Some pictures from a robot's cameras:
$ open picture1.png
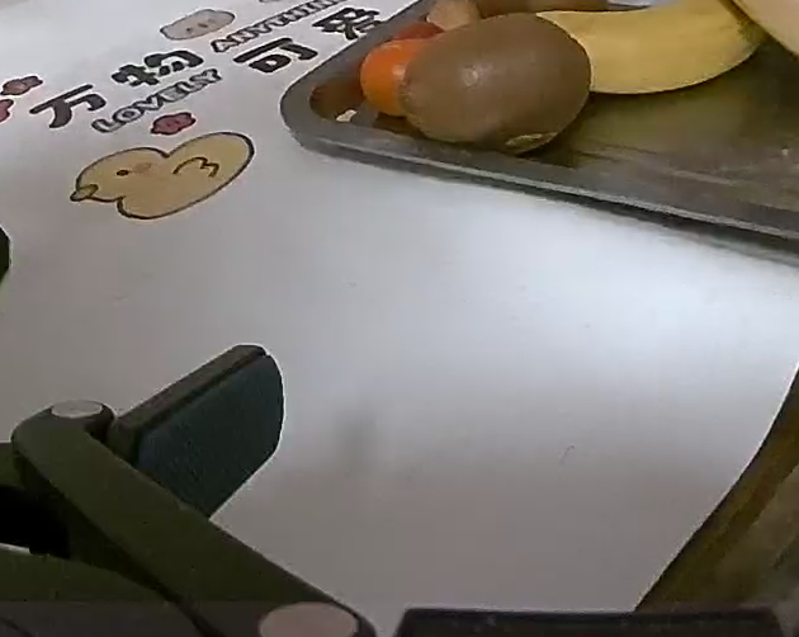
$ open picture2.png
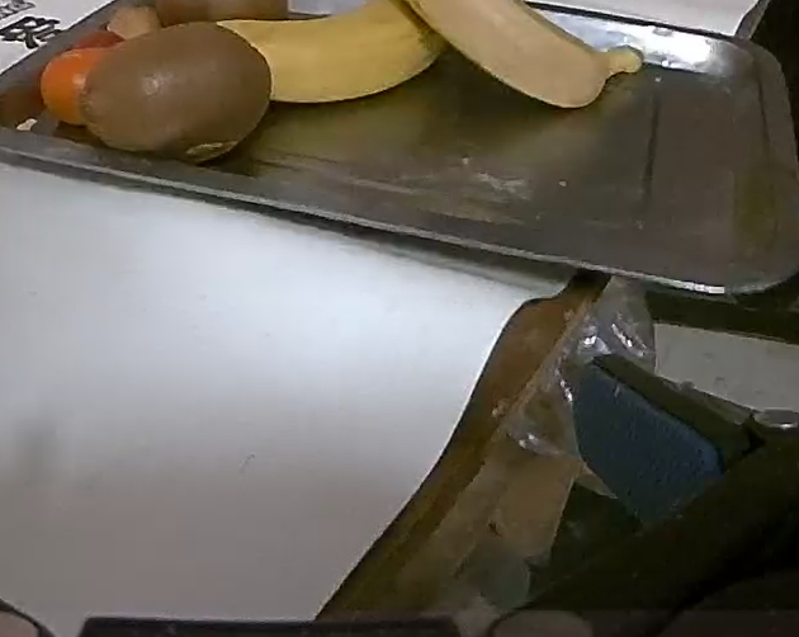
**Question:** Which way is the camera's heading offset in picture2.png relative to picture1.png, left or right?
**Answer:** right

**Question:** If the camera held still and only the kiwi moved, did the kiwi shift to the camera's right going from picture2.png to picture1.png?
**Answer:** yes

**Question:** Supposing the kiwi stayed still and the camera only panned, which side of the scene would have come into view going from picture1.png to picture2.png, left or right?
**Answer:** right

